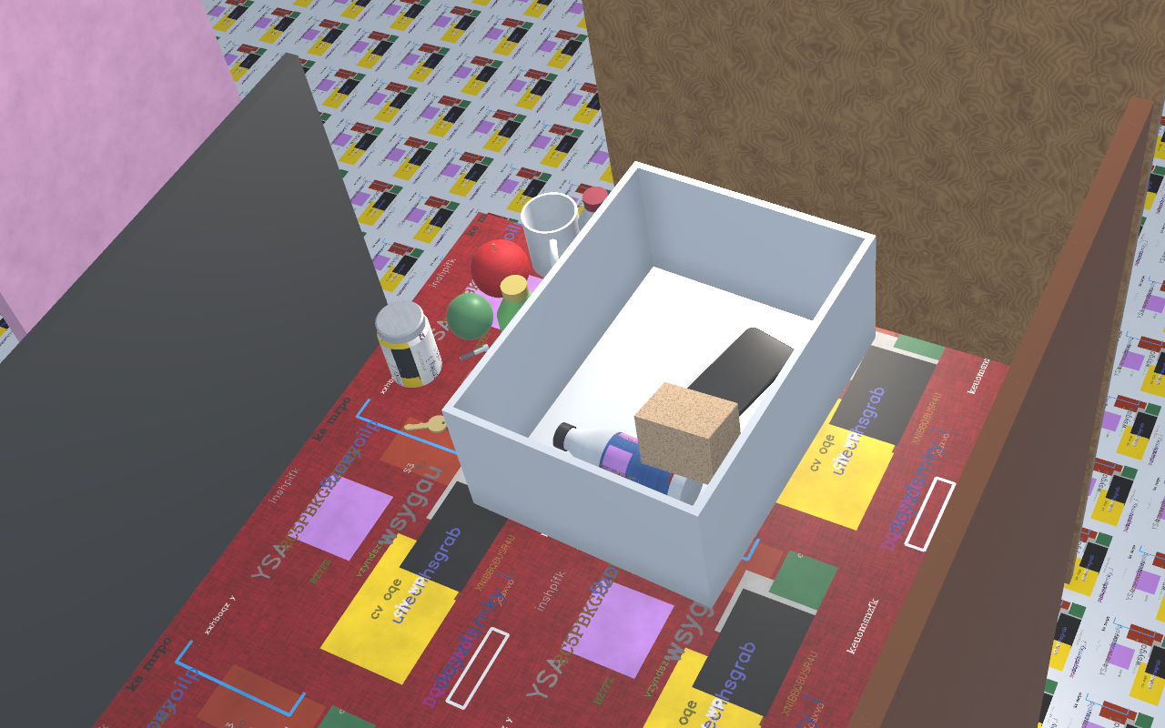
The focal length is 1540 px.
Depth estimate for the box at (686, 431), please.
approx. 1.57 metres
Say the depth of point (421, 602).
approx. 1.63 metres
Depth estimate for the phone at (744, 369), please.
approx. 1.76 metres
How far into the scene is the key at (431, 425), counting from the camera?
approx. 1.78 metres
I'm checking: point (1141, 271) further than 1.3 metres from the camera? (Y/N)
Y
What depth would a depth sensor at the camera report for the jar at (408, 344)?
approx. 1.77 metres
Report the depth difference of point (307, 270) with respect to point (766, 225).
approx. 0.40 metres
Does point (576, 160) appear deeper in the image than point (566, 389)? (Y/N)
Y
